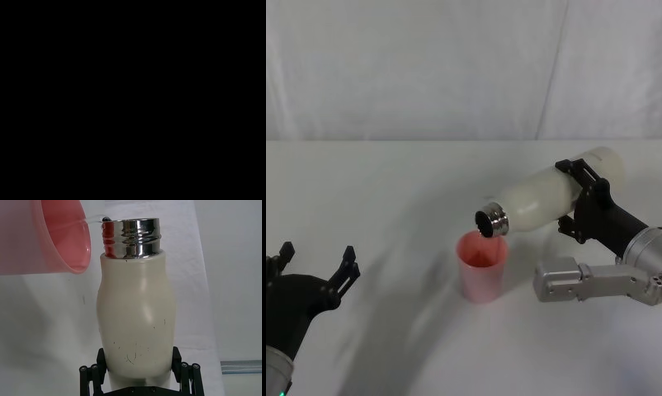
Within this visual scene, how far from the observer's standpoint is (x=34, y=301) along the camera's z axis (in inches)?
7.26

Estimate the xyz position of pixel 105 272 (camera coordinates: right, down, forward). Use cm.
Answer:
(-2.0, -2.1, 11.9)

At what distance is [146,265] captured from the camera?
10.9cm

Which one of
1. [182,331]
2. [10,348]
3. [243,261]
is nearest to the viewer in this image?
[10,348]

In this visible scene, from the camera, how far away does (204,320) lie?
1.589 feet

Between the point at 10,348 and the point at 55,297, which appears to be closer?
the point at 10,348

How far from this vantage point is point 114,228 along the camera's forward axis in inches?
4.09

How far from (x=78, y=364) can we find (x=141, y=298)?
209 mm

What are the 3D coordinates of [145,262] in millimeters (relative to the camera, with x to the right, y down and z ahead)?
(9, -25, 108)

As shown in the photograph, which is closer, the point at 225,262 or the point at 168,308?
the point at 168,308

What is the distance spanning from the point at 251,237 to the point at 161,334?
0.76 m

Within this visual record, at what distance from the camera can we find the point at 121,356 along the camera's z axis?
140 mm

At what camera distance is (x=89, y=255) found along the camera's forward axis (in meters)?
0.14

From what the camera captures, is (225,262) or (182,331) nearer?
(182,331)

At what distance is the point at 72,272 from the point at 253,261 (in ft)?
2.60

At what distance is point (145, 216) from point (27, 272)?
539mm

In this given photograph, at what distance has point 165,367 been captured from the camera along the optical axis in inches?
5.90

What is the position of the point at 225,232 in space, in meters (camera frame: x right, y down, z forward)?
(0.393, -0.285, 0.671)

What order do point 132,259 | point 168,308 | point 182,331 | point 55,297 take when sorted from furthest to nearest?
point 182,331 > point 55,297 > point 168,308 > point 132,259

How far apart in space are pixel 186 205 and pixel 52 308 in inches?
22.18

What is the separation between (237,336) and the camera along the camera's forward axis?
0.66 metres

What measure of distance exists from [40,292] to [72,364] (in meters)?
0.12

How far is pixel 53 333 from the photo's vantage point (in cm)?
21.3
